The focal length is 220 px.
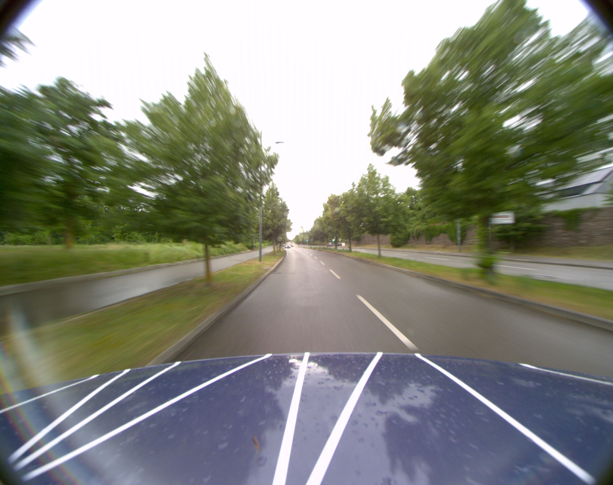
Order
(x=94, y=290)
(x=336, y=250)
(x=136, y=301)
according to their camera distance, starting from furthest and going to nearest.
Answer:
1. (x=336, y=250)
2. (x=94, y=290)
3. (x=136, y=301)

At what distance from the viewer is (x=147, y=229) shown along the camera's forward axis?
5.12 metres

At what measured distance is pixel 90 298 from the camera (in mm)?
6174

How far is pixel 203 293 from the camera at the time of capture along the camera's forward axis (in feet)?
22.2

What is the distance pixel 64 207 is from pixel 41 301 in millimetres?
6732

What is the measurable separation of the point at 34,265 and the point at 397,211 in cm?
1797

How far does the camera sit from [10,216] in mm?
6087

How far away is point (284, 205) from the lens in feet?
86.8

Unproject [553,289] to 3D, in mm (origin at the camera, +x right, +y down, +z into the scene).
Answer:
(6914, 1254, 6044)

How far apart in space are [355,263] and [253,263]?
7772 millimetres

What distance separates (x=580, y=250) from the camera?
51.0 feet

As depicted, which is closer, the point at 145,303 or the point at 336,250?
the point at 145,303

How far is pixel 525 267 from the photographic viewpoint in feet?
39.3

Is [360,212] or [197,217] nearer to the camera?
[197,217]

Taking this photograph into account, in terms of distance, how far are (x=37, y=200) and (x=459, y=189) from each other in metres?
13.0

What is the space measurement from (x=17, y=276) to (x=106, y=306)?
4.22m

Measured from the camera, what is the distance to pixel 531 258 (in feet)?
50.5

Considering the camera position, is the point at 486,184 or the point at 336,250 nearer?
the point at 486,184

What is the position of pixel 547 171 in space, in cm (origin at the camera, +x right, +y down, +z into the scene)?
(536, -164, 482)

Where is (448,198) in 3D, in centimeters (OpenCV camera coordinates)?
(513, -170, 783)

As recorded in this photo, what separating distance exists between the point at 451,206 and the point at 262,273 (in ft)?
28.9

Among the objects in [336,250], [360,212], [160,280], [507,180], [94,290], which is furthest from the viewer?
[336,250]

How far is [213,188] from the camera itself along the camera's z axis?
4621 millimetres
